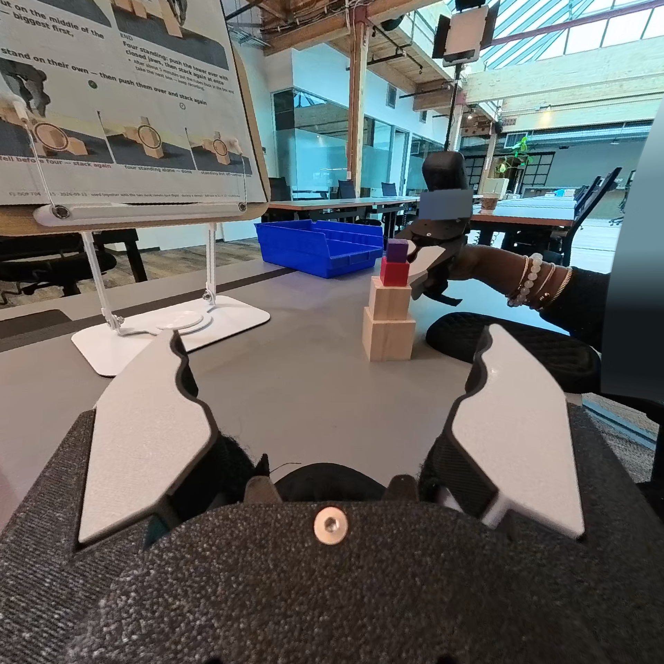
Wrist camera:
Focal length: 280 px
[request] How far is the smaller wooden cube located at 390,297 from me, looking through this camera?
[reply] 31.3 centimetres
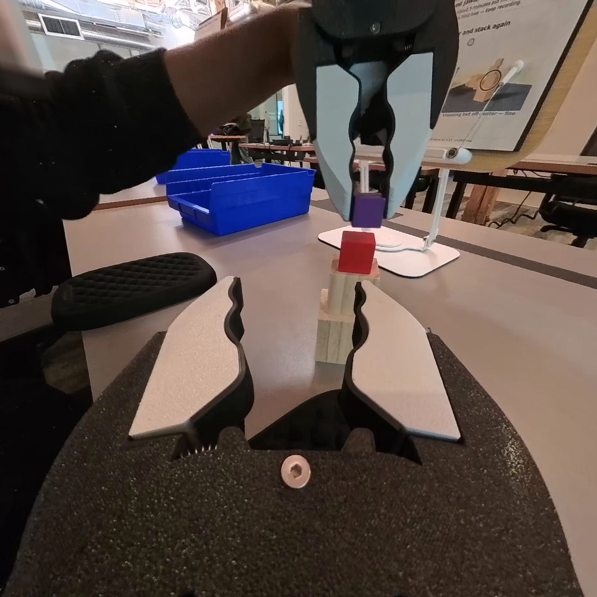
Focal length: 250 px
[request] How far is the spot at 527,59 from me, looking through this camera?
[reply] 25.8 centimetres
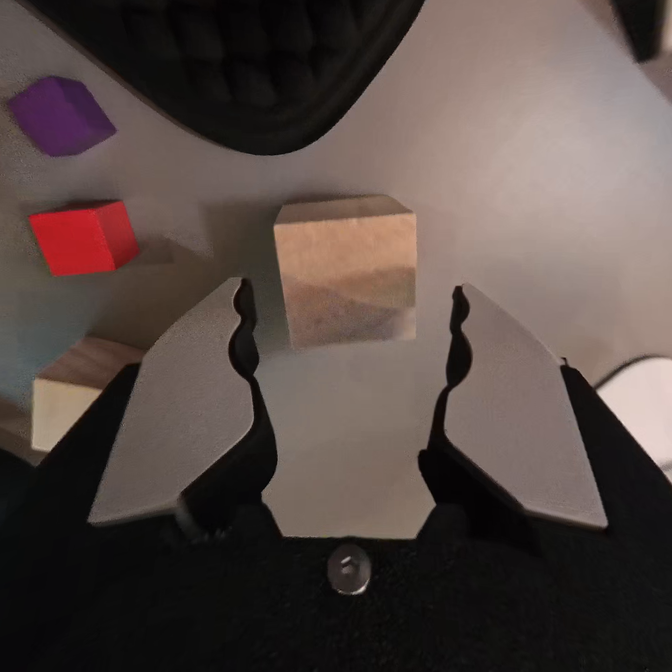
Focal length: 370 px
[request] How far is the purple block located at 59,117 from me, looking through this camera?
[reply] 13.4 centimetres
